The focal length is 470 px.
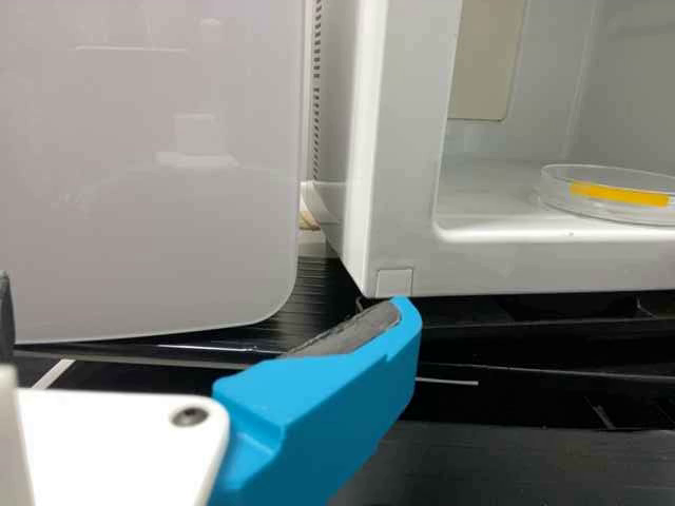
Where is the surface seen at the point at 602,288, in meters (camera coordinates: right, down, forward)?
(0.141, 0.019, 0.253)

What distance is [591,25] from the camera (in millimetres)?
459

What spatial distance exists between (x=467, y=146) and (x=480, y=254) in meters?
0.287

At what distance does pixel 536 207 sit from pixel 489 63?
0.233 m

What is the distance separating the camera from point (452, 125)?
48.4 cm

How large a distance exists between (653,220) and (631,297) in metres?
0.044

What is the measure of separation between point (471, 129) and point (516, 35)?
9.3 centimetres

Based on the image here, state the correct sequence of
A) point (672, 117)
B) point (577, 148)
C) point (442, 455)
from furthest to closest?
point (577, 148), point (672, 117), point (442, 455)

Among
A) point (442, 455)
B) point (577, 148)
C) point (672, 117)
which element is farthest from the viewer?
point (577, 148)

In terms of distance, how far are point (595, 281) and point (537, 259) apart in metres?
0.038

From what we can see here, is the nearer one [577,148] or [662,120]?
[662,120]

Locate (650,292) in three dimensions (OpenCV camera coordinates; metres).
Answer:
(0.175, 0.023, 0.267)

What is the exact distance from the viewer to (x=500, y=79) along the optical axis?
1.540 ft

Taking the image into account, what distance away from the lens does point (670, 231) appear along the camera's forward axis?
258 mm

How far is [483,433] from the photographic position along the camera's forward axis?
0.230 metres

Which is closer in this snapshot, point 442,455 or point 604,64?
point 442,455

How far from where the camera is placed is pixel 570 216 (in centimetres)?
27.2

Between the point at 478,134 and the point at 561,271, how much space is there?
27.7cm

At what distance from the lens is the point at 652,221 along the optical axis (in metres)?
0.258

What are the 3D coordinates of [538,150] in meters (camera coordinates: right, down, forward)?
(0.209, -0.106, 0.496)

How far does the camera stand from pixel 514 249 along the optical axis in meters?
0.236

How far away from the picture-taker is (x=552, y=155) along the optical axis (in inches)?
19.65

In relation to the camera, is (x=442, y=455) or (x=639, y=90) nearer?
(x=442, y=455)
